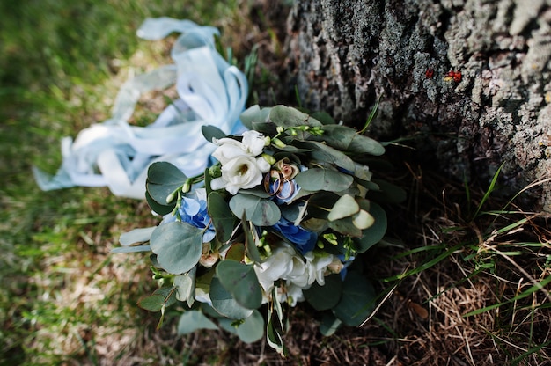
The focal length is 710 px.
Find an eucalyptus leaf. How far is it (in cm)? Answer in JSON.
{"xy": [323, 179], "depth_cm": 60.3}
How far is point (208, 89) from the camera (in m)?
0.80
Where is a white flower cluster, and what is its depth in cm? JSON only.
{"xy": [291, 272], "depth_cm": 62.0}
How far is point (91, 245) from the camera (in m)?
0.87
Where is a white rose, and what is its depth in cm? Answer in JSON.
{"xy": [241, 173], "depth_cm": 61.4}
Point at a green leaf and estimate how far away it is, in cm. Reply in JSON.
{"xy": [349, 140], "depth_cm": 64.1}
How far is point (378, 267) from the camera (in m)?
0.72
